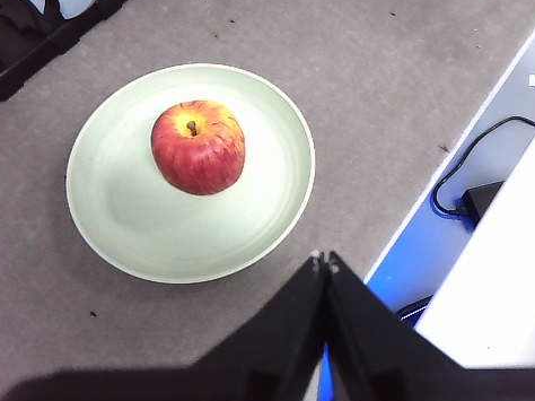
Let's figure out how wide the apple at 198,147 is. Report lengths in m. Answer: 0.073 m
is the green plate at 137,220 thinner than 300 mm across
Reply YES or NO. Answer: YES
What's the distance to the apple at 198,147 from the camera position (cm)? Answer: 39.4 cm
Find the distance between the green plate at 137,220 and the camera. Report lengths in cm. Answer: 42.6 cm
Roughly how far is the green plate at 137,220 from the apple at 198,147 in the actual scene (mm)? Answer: 89 mm
